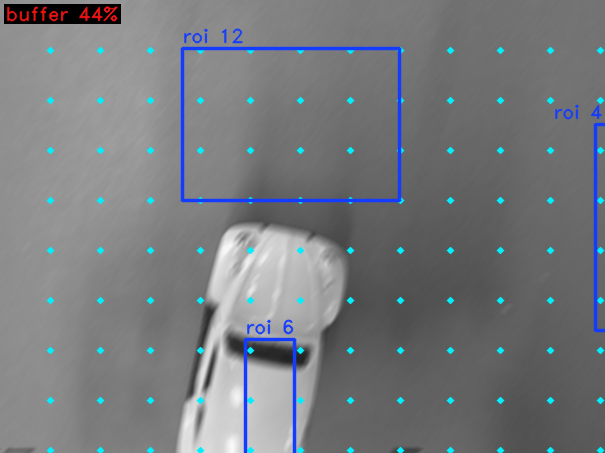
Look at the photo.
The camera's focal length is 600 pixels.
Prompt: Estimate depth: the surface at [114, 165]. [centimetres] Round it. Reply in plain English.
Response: The camera sees the surface at [114, 165] at a depth of 22 cm.

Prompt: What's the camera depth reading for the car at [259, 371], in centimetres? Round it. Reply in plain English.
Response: Along the camera's viewing axis, the car at [259, 371] is 20 cm out.

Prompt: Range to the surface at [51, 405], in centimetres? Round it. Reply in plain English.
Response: Looking through the camera, the surface at [51, 405] is about 22 cm away.

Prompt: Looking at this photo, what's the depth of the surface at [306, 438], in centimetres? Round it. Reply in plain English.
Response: From where the picture was taken, the surface at [306, 438] is about 24 cm away.

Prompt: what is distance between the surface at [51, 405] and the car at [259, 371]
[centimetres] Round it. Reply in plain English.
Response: Taking depth into account, the surface at [51, 405] and the car at [259, 371] are 9 cm apart.

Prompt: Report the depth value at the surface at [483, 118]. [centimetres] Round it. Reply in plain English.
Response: The estimated depth of the surface at [483, 118] from the camera is 23 cm.

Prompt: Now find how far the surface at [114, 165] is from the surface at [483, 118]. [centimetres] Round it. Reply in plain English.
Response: The vector from the surface at [483, 118] to the surface at [114, 165] has a length of 14 cm.

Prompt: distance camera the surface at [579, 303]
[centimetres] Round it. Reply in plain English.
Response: The surface at [579, 303] is at a depth of 24 cm.

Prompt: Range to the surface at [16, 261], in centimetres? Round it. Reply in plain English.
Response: From where the picture was taken, the surface at [16, 261] is about 22 cm away.

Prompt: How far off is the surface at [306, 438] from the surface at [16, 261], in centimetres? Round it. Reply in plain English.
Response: The surface at [306, 438] lies at a distance from the surface at [16, 261] of about 13 cm.

